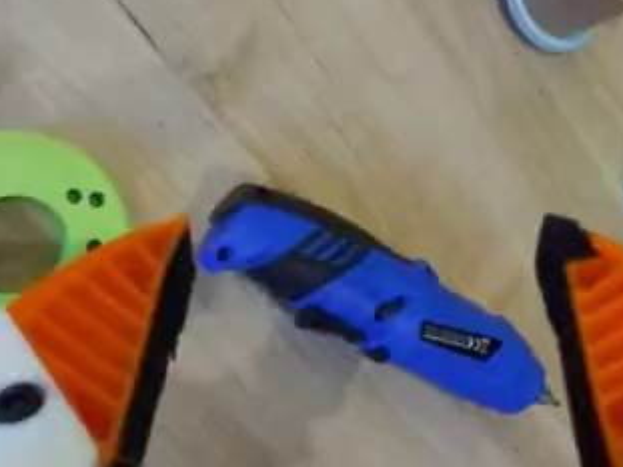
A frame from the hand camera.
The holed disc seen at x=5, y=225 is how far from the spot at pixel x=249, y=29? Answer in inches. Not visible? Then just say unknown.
Approximately 5.6 inches.
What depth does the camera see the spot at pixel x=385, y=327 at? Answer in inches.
Approximately 13.5 inches.
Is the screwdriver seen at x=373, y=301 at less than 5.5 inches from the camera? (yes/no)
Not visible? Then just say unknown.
No.
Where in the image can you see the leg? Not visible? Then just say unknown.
unknown
